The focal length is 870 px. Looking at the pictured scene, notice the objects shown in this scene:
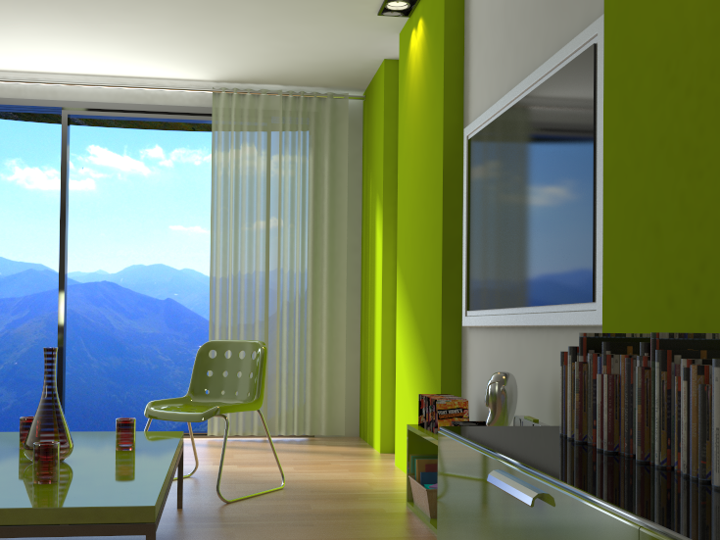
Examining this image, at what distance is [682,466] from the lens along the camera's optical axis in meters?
1.48

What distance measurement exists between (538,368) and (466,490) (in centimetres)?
138

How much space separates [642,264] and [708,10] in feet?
2.01

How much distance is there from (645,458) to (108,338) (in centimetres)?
1150

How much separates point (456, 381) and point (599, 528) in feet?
9.77

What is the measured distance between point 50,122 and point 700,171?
11695 millimetres

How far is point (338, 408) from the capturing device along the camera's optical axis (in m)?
6.46

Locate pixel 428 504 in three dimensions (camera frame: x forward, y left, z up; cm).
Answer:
(365, -29, -99)

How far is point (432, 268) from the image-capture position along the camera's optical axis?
14.5 feet

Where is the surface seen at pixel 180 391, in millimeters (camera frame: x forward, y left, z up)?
(12448, 2594, -1757)

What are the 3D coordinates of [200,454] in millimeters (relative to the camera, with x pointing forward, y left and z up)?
(5561, 1035, -1193)

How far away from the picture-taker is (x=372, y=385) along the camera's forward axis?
6.06 metres

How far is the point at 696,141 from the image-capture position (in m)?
1.98

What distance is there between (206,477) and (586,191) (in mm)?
2843

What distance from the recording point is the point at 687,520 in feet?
3.64

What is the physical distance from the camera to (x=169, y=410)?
425 centimetres

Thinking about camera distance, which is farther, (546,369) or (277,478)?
(277,478)

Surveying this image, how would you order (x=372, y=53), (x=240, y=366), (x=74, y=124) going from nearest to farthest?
(x=240, y=366), (x=372, y=53), (x=74, y=124)

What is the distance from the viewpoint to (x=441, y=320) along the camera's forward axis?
420 centimetres

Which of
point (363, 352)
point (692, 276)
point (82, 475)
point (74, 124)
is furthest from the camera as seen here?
point (74, 124)

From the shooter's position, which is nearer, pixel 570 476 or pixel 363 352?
pixel 570 476

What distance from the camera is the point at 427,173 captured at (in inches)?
180

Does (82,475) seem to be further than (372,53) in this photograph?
No
